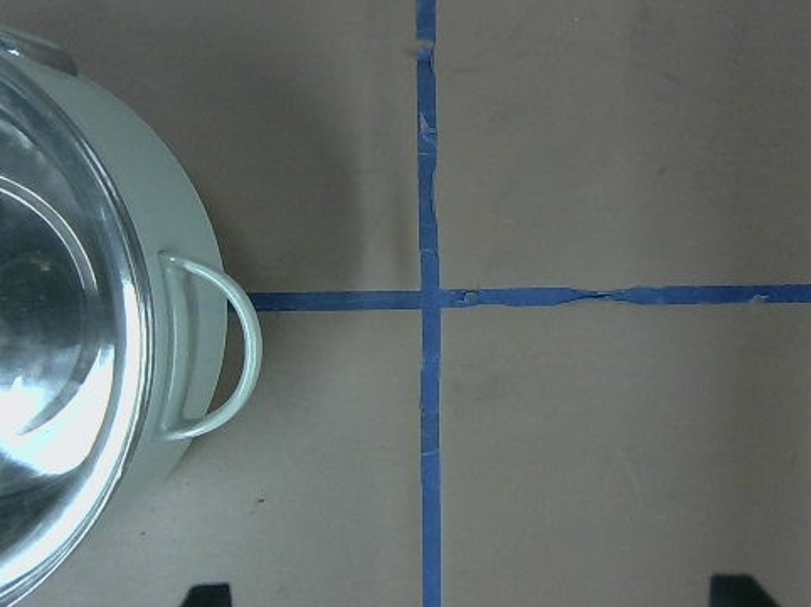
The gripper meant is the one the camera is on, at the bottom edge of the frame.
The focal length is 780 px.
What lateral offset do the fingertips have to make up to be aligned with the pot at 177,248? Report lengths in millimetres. left by 105
